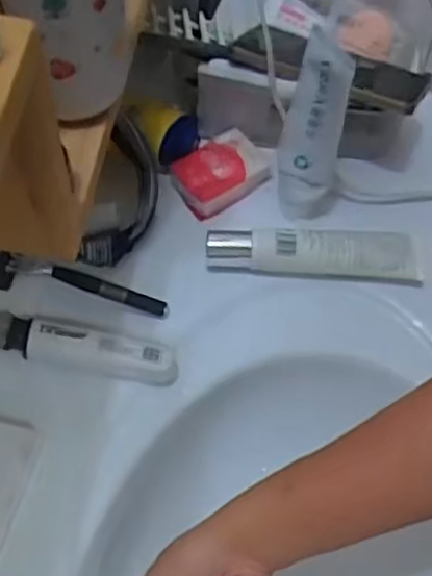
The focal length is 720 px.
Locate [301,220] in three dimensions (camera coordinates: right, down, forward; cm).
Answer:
(7.4, -5.7, 64.4)

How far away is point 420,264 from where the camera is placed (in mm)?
611

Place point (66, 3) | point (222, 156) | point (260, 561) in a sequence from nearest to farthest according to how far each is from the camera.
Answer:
point (66, 3) < point (260, 561) < point (222, 156)

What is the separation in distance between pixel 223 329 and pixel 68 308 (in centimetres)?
12.9

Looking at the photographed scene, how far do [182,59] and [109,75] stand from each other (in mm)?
235

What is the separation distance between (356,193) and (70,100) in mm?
314

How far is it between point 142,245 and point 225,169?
0.347 ft

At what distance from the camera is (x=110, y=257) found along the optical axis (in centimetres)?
60.1

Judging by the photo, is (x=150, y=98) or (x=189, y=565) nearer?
(x=189, y=565)

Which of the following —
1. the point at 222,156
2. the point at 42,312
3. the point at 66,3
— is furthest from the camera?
the point at 222,156

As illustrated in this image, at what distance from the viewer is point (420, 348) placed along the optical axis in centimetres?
60.0

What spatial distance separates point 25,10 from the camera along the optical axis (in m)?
0.377

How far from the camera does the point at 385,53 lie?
688 millimetres

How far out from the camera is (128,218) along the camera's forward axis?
2.007 feet

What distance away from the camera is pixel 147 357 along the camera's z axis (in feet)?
1.793

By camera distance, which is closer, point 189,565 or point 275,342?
point 189,565

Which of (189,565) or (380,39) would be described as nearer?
(189,565)

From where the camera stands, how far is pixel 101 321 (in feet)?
1.926

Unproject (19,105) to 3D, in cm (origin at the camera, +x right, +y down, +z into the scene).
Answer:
(-7.9, -7.2, 29.6)

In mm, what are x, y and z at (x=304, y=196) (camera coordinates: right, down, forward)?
(74, -75, 622)

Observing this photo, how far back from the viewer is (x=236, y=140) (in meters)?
0.661

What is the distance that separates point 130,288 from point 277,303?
12.4 centimetres

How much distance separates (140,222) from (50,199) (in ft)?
0.738
